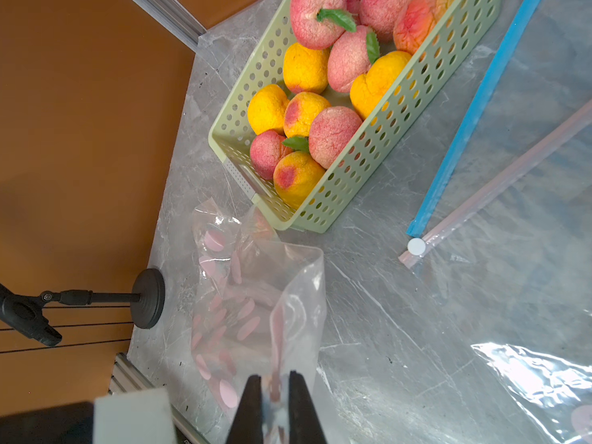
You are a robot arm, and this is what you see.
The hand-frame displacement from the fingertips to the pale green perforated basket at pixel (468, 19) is 16 cm to the right, 14 cm up and 23 cm forward.
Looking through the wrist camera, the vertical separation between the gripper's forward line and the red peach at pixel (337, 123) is 6 cm up.
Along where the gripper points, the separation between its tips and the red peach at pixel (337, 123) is 23 cm.
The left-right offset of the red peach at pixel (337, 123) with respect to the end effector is 6 cm to the right.
